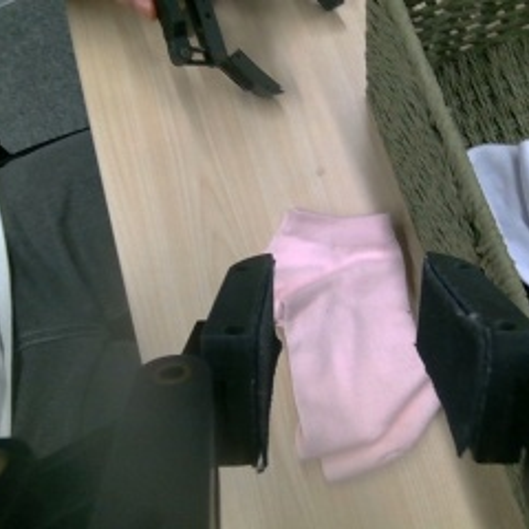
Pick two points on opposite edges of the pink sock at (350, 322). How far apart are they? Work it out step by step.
Actual span ≈ 14.7 cm
Opposite edges: (333, 218), (374, 466)
Span in the image = √((374 - 333)² + (466 - 218)²) = 251 px
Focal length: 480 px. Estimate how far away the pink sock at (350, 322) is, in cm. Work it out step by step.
Depth = focal length × actual span / span in the image = 480 × 14.7 / 251 = 28.1 cm
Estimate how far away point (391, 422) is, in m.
0.270
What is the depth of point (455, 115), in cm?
30.9
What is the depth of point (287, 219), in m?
0.305
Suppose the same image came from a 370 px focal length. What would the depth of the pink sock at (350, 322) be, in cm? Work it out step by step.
Depth = focal length × actual span / span in the image = 370 × 14.7 / 251 = 21.7 cm
